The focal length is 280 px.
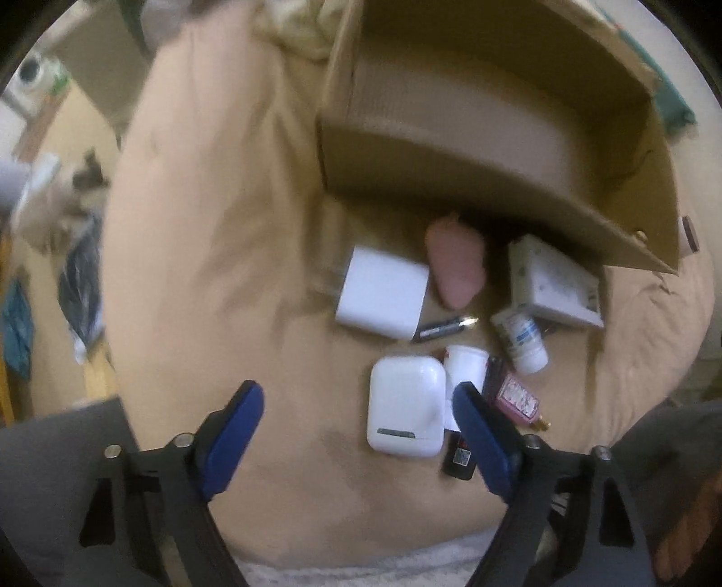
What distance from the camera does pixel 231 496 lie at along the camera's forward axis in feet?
0.444

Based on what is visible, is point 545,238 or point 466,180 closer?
point 466,180

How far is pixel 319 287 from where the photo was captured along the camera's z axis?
0.514 ft

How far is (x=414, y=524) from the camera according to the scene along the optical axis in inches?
5.81

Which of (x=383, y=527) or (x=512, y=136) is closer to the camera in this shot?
(x=383, y=527)

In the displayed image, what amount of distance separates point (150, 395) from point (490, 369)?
0.713 ft

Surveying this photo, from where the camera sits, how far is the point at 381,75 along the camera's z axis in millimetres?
166

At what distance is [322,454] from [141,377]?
0.417ft

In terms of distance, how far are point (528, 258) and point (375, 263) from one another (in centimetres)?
9.1

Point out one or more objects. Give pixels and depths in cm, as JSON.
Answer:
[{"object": "white bottle", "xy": [518, 339], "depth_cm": 15.5}, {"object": "white charger", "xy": [384, 294], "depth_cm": 14.0}, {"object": "white earbud case", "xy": [403, 406], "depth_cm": 13.6}]

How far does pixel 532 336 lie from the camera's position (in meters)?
0.153

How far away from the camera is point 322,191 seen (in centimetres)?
16.3

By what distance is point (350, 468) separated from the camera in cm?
14.7

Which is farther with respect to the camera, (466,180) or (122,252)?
(122,252)

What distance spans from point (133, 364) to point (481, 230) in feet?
0.832

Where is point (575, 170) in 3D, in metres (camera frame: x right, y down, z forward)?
(0.214, -0.134, 0.186)

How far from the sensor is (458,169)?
0.309 feet

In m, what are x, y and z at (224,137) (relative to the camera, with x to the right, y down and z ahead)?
(-0.098, -0.124, 0.160)
